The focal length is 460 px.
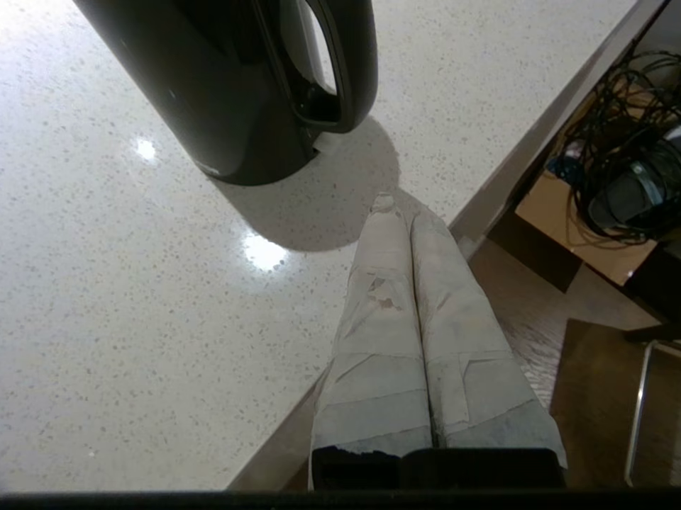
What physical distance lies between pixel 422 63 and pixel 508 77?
8.5cm

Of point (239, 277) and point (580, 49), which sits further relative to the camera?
point (580, 49)

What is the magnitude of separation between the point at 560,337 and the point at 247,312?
3.795 ft

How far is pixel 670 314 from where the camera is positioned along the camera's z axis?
3.980 feet

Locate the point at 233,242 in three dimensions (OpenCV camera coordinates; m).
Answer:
(-0.090, -0.010, 0.389)

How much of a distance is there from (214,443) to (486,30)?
1.470ft

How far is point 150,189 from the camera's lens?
40.7cm

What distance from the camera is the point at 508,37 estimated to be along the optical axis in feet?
1.443

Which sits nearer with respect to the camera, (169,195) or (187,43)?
(187,43)

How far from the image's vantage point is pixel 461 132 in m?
0.413

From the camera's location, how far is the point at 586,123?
1171 millimetres

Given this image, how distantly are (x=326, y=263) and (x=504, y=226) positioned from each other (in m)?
1.081

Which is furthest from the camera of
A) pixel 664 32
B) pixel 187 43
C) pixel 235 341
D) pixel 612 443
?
pixel 612 443

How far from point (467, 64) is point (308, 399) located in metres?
0.342

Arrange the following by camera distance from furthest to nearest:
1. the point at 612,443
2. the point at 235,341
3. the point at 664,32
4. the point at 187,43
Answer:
the point at 612,443 > the point at 664,32 > the point at 235,341 > the point at 187,43

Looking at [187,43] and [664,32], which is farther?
[664,32]

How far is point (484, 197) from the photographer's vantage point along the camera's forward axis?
1.375ft

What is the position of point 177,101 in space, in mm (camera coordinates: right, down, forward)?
(-100, -95, 287)

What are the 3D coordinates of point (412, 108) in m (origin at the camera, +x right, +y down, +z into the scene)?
(0.067, -0.136, 0.420)

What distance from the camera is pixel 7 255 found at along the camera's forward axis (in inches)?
15.66

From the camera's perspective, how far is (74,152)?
0.422m

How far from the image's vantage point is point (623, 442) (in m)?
1.194

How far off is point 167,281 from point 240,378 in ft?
0.334
